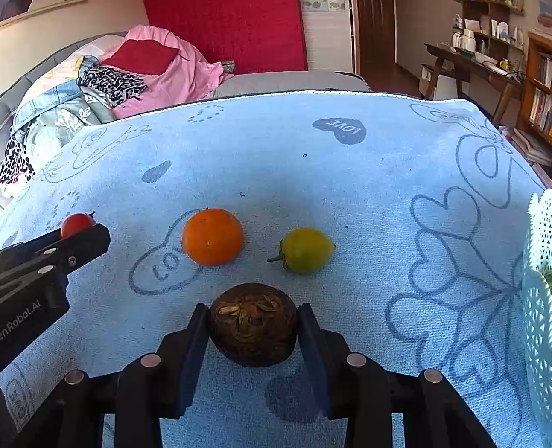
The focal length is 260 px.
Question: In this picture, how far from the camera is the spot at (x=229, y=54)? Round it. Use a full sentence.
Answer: The distance from the camera to the spot at (x=229, y=54) is 2.46 m.

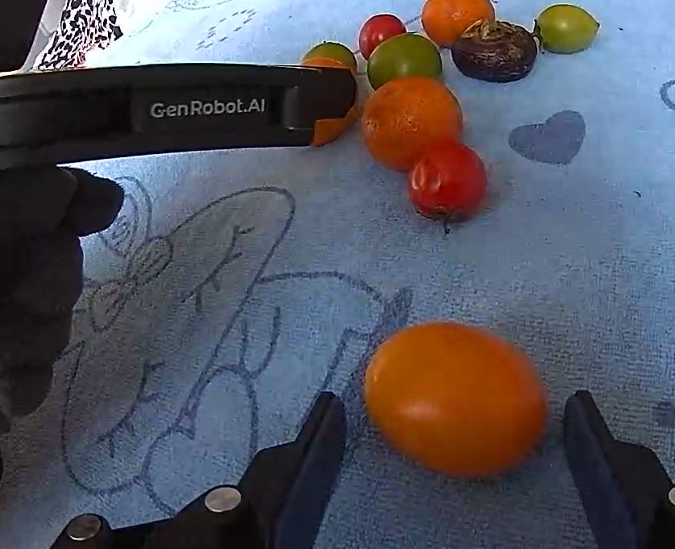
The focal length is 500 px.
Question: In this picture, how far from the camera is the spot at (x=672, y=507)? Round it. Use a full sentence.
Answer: The distance from the camera to the spot at (x=672, y=507) is 0.06 m.

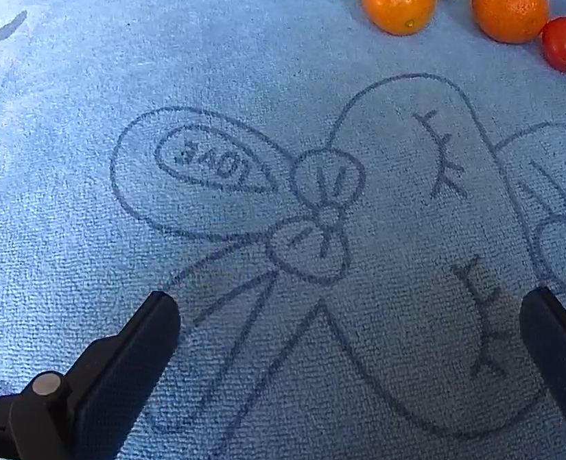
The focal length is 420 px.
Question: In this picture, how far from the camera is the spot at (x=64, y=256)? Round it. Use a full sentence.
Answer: The distance from the camera to the spot at (x=64, y=256) is 0.15 m.

